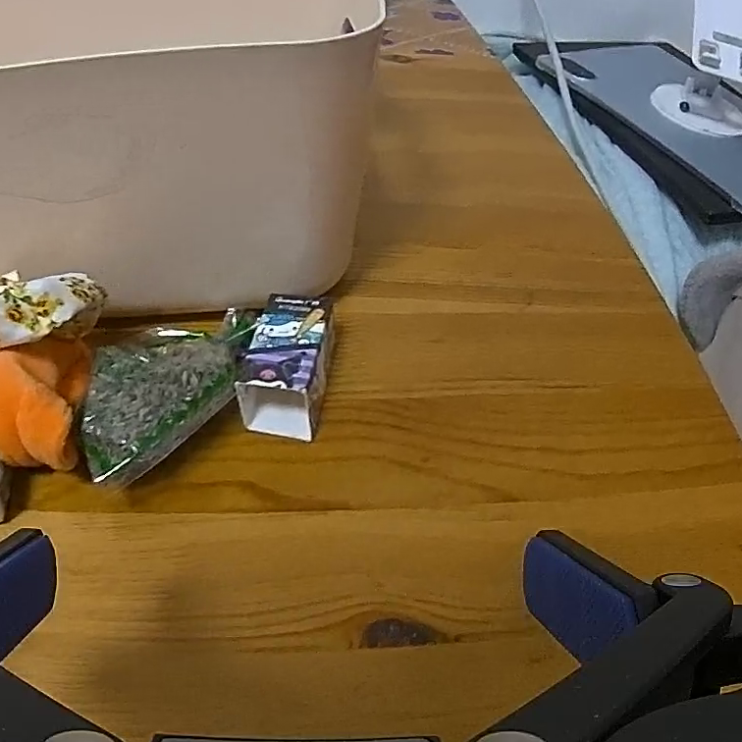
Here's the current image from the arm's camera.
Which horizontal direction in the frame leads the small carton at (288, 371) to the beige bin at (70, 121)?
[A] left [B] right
A
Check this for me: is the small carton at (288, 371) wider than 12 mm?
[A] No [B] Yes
B
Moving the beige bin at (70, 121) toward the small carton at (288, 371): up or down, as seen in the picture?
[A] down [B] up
A
